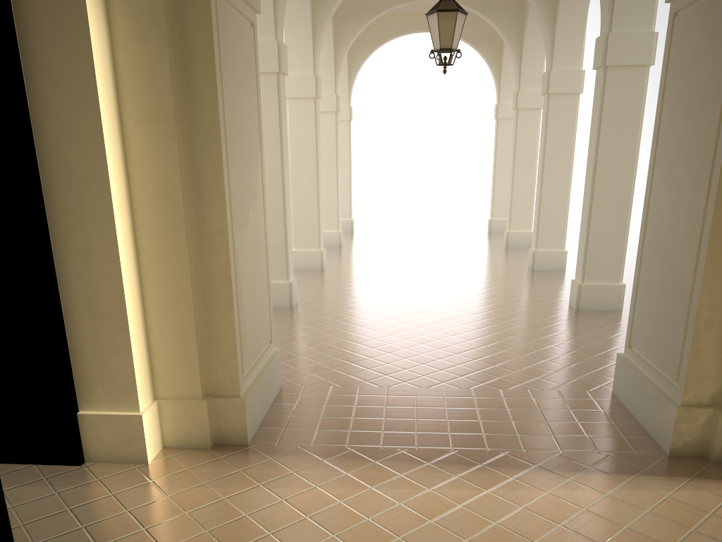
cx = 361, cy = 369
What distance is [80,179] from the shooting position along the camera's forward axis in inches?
171

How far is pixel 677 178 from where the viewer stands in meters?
5.08

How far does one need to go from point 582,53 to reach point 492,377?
8.69 meters

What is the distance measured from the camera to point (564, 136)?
12.7 meters

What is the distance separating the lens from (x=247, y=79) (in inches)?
208

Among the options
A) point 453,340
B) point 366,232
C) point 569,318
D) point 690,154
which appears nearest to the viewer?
point 690,154

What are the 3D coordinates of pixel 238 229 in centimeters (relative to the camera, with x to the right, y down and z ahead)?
(-101, -116, 509)

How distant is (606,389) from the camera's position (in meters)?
6.51

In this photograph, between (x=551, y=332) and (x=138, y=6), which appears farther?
(x=551, y=332)

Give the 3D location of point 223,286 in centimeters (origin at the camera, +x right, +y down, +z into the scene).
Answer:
(-110, -67, 493)

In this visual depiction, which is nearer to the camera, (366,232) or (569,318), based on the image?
(569,318)

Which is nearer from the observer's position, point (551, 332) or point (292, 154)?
point (551, 332)

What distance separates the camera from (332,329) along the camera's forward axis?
8963 mm

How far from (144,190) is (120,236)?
405 mm

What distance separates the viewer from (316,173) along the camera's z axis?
43.7ft

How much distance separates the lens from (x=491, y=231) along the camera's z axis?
20.8 m

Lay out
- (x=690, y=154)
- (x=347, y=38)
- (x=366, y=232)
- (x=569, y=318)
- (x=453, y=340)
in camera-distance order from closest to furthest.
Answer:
1. (x=690, y=154)
2. (x=453, y=340)
3. (x=569, y=318)
4. (x=347, y=38)
5. (x=366, y=232)

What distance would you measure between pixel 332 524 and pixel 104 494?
1744mm

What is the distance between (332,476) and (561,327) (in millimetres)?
5431

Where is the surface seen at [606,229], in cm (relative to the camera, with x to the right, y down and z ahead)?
(379, -217, 954)

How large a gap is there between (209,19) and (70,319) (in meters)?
2.39

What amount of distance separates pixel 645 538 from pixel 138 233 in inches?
165

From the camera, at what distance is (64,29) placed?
13.3 ft
